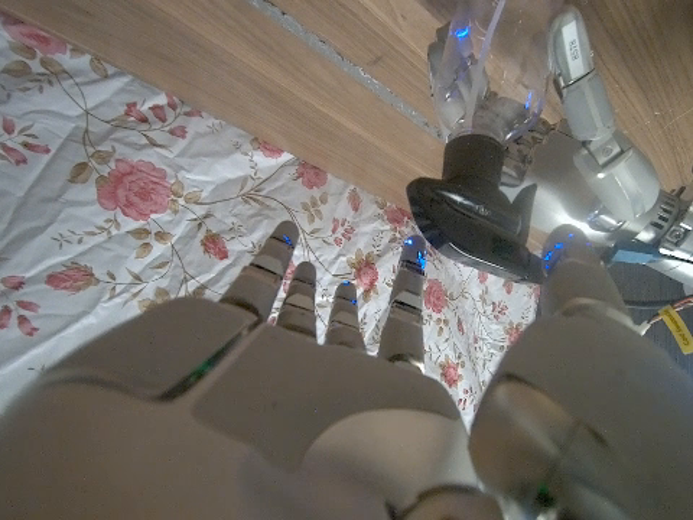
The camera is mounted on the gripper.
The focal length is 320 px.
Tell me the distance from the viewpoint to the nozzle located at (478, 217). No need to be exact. Measured from the camera, the nozzle located at (478, 217) is 15 centimeters away.
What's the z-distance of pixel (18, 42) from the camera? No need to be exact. Along the camera's viewing axis, pixel (18, 42) is 45 centimeters out.
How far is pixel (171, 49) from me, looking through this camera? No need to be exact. The image puts pixel (171, 49) at a depth of 43 centimeters.
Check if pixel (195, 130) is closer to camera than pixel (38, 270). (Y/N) N
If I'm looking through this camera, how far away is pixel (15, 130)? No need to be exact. In camera coordinates, pixel (15, 130) has a depth of 45 centimeters.
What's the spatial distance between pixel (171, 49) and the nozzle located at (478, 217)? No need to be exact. The distance of pixel (171, 49) from the nozzle located at (478, 217) is about 44 centimeters.
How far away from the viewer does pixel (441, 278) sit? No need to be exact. The depth at pixel (441, 278) is 75 centimeters.
